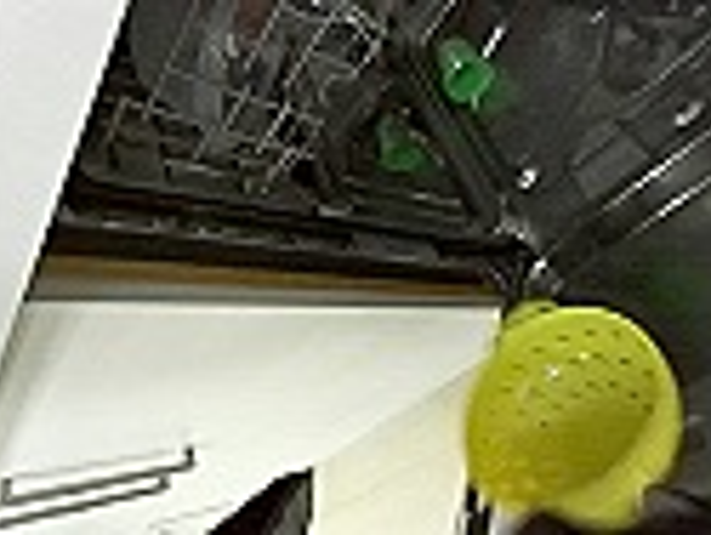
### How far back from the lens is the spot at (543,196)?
77 centimeters.

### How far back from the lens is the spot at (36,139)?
24 centimeters.

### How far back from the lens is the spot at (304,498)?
11 centimeters.

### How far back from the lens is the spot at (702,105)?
60 centimeters.

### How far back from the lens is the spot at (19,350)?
41 centimeters.

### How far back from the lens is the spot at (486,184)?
80 centimeters.

